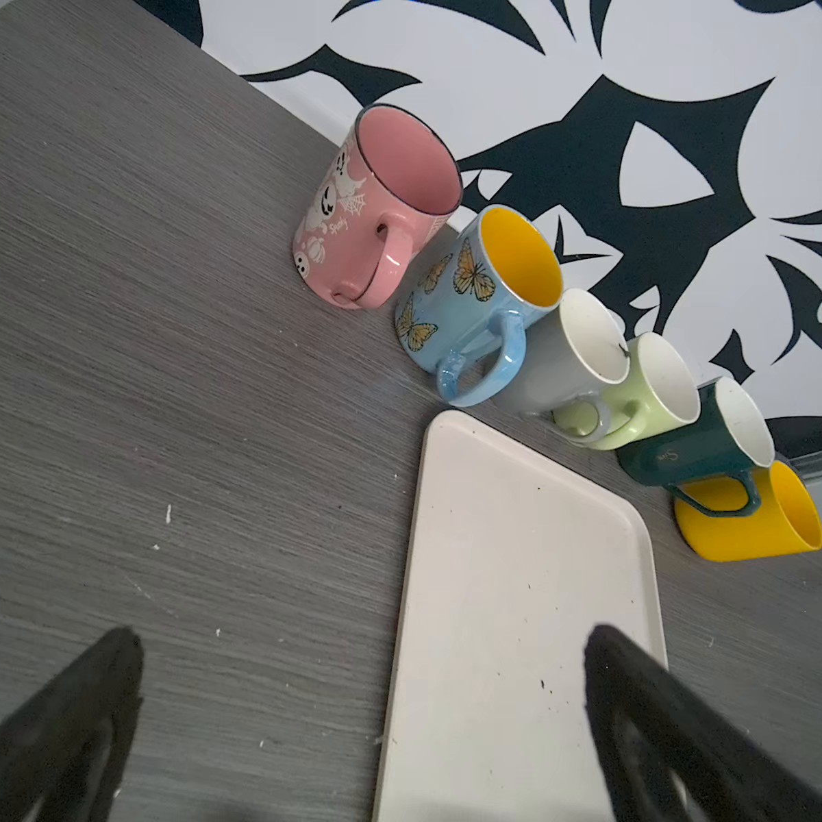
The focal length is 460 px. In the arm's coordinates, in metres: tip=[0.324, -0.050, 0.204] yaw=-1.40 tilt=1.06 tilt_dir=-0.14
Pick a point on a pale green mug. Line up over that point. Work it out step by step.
Pale green mug: at (653, 403)
Where the gripper would land: (179, 665)
Offset right in the picture ~ 0.329 m
Offset up in the picture ~ 0.180 m
Picture right, in the arm's axes = (cos(yaw), sin(yaw)) = (cos(-1.40), sin(-1.40)) = (0.170, -0.985)
Picture up, in the arm's axes = (-sin(yaw), cos(yaw)) = (0.985, 0.170)
Move = offset right * picture right + offset up * picture up = 0.329 * (0.170, -0.985) + 0.180 * (0.985, 0.170) = (0.233, -0.293) m
Target = tip + move = (0.324, -0.050) + (0.233, -0.293) = (0.557, -0.343) m
Distance to move = sqrt(0.233**2 + (-0.293)**2) = 0.374 m
Lined up already (within 0.02 m)? 0.374 >= 0.02, so no
